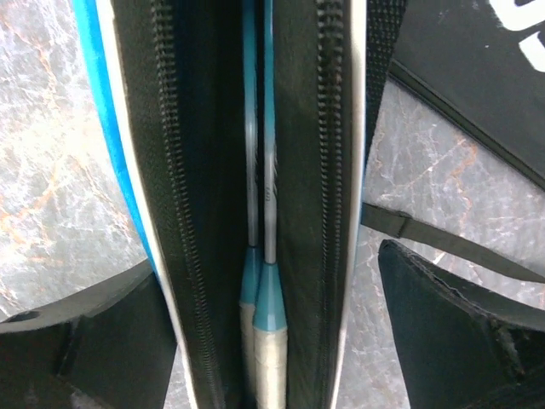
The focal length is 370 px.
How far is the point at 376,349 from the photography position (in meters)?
0.37

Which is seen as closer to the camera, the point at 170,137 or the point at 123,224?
the point at 170,137

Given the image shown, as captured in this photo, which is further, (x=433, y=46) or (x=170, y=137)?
(x=433, y=46)

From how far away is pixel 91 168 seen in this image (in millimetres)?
266

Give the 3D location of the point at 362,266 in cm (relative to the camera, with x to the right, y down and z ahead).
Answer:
(8.1, 5.6, 32.8)

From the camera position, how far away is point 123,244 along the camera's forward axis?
0.29 metres

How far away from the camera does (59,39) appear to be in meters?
0.23

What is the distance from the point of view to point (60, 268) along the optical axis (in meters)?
0.29

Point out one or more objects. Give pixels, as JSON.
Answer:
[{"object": "unzipped cover", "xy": [186, 170]}]

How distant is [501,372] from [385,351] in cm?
34.0

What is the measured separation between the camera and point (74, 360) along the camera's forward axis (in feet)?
0.22

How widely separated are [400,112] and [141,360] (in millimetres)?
250

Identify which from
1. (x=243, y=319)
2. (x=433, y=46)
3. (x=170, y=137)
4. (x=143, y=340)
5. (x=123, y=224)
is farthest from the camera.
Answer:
(x=123, y=224)

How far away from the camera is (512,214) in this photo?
0.33m

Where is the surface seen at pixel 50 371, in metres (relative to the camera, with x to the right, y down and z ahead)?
(-0.037, 0.028, 0.062)

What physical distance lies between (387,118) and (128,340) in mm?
246

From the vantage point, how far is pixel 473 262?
342 millimetres

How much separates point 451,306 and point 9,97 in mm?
281
